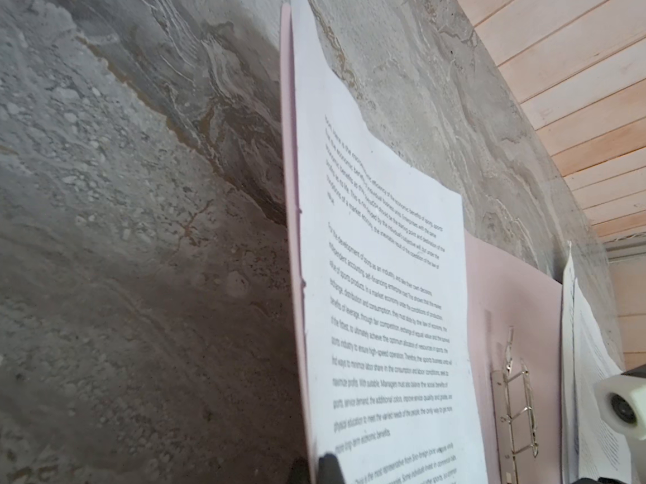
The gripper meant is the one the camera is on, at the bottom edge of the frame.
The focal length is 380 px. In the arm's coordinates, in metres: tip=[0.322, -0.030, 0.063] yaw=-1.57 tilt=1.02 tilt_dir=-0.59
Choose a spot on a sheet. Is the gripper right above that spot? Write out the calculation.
Sheet: at (382, 244)
Spot straight below the gripper: (207, 457)
Error right in the picture ≈ 0.078 m
Error up in the picture ≈ 0.088 m
Picture right, in the arm's axes = (cos(yaw), sin(yaw)) = (cos(-1.57), sin(-1.57)) = (0.001, -1.000)
Picture up, in the arm's axes = (-sin(yaw), cos(yaw)) = (1.000, 0.001)
Move = error right × picture right + error up × picture up = 0.078 × (0.001, -1.000) + 0.088 × (1.000, 0.001) = (0.088, -0.078) m
New position = tip + move = (0.322, -0.030) + (0.088, -0.078) = (0.410, -0.108) m
Length of the move = √(0.088² + (-0.078)²) = 0.118 m
Lined up (within 0.02 m)? 0.118 ≥ 0.02, so no
